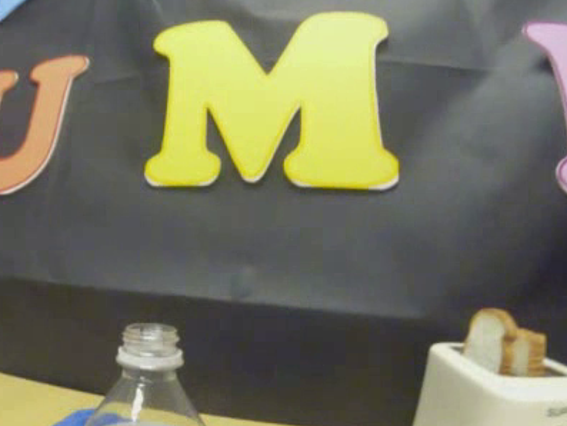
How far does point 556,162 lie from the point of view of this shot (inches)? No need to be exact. Approximately 21 in.
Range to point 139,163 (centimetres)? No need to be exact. That's 67 cm.
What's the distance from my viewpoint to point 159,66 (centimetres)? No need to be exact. Depth: 71 cm.
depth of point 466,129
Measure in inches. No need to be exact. Point 466,129 sits about 23 in away.
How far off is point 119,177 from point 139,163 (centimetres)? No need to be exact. Around 4 cm, point to point.
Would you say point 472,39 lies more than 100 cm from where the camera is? No.
